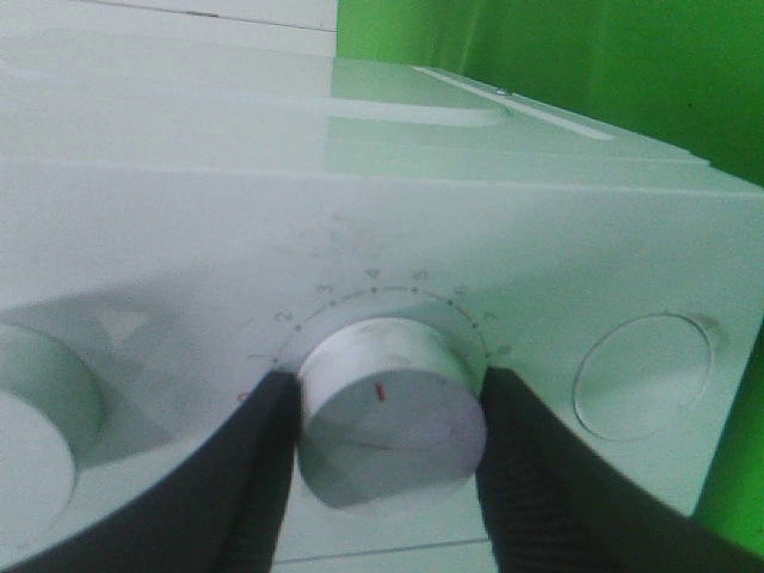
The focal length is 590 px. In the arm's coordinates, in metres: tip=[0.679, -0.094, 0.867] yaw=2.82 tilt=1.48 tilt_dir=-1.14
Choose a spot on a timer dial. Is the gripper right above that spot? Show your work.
Timer dial: at (395, 437)
Where the gripper would land: (383, 419)
Offset right in the picture ≈ 0.014 m
Offset up in the picture ≈ -0.006 m
Picture right, in the arm's axes = (cos(yaw), sin(yaw)) = (cos(2.82), sin(2.82)) = (-0.949, 0.316)
Picture up, in the arm's axes = (-sin(yaw), cos(yaw)) = (-0.316, -0.949)
Move = offset right × picture right + offset up × picture up = 0.014 × (-0.949, 0.316) + (-0.006) × (-0.316, -0.949) = (-0.011, 0.010) m
Goal = tip + move = (0.679, -0.094) + (-0.011, 0.010) = (0.668, -0.084) m
Length of the move = √((-0.011)² + 0.010²) = 0.015 m
Lined up (within 0.02 m)? 0.015 < 0.02, so yes
